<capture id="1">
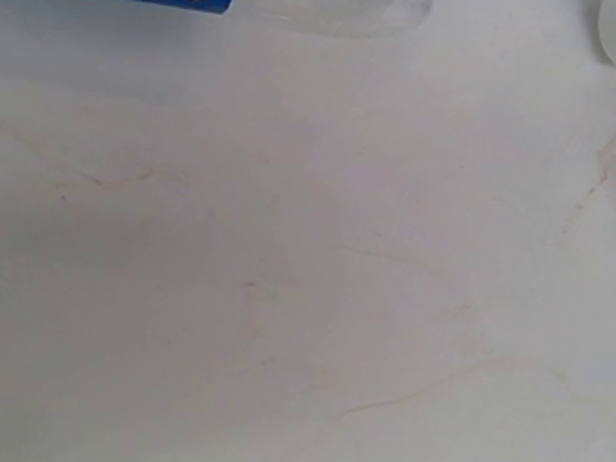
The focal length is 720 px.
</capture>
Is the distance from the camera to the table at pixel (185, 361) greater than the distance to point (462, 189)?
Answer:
no
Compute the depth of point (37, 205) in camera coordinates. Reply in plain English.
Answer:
Point (37, 205) sits about 0.183m away.
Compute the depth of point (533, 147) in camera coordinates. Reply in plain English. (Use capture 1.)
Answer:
0.259m or so.
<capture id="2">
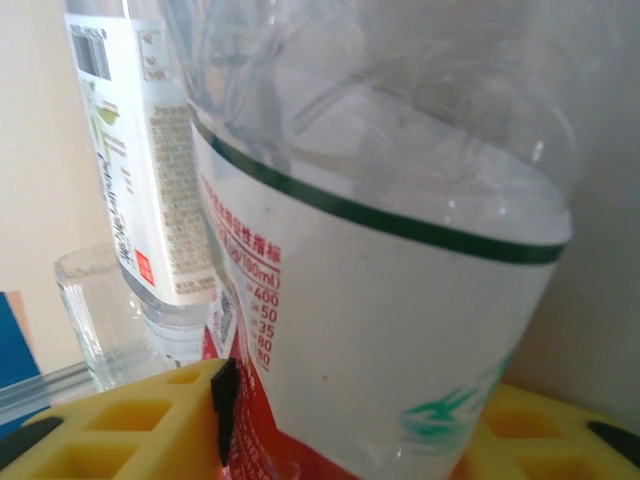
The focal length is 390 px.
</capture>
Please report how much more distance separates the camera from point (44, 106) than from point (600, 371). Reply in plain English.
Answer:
That's about 0.315m.
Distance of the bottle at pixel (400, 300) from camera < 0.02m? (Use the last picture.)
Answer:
no
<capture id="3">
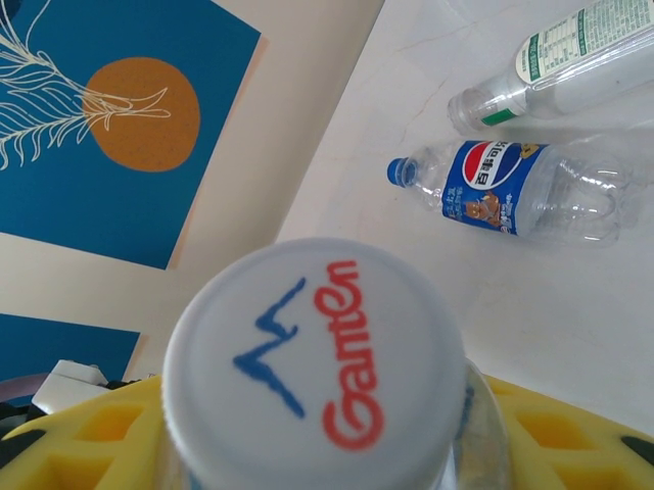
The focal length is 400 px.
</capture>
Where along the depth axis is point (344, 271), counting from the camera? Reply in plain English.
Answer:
Its depth is about 0.078m.
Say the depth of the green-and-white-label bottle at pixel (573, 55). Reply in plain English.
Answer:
I'd say 0.275m.
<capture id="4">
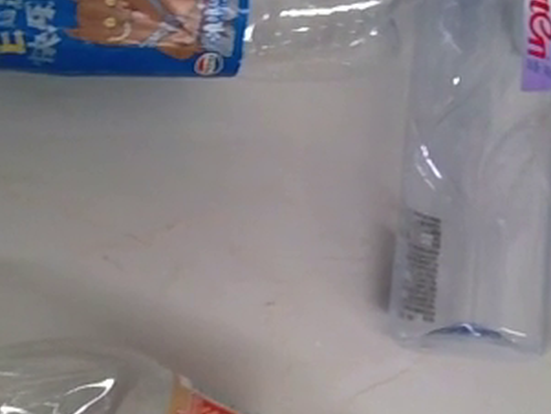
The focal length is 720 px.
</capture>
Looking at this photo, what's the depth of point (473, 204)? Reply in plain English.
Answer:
That's 0.240m.
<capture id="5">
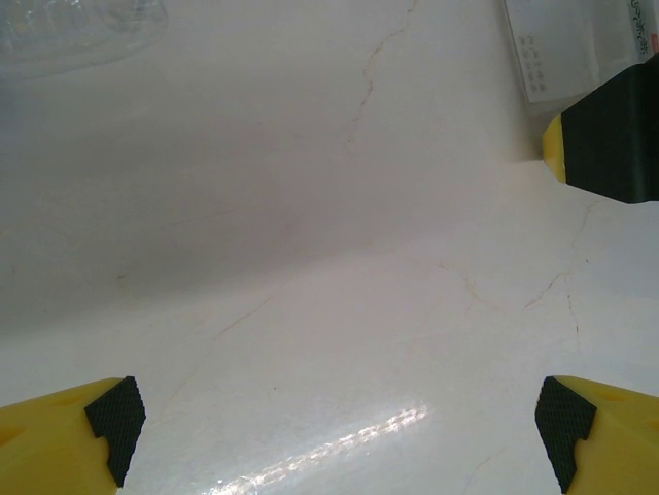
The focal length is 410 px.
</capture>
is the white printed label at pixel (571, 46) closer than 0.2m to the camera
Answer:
no
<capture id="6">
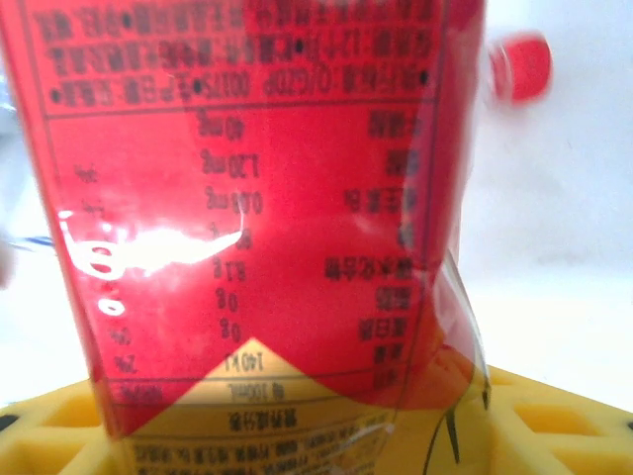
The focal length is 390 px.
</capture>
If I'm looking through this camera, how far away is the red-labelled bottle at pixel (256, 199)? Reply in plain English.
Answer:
Somewhere near 0.053m.
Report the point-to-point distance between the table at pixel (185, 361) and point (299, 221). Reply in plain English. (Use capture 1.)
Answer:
Roughly 0.055m.
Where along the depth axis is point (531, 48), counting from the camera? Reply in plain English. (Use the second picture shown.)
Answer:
About 0.063m from the camera.
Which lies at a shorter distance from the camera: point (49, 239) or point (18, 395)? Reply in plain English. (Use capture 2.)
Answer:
It's point (49, 239).
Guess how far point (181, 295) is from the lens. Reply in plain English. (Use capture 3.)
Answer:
Depth: 0.700m.
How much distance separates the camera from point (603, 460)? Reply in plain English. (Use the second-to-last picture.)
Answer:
The depth is 0.072m.
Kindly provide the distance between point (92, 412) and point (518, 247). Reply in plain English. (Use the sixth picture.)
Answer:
They're about 0.198m apart.
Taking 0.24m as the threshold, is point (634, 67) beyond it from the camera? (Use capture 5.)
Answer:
no
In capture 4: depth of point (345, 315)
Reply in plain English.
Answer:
Close to 0.253m.
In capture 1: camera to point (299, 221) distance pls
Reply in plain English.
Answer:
Estimated at 0.213m.
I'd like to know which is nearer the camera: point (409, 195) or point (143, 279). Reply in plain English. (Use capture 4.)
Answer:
Point (143, 279), by the look of it.
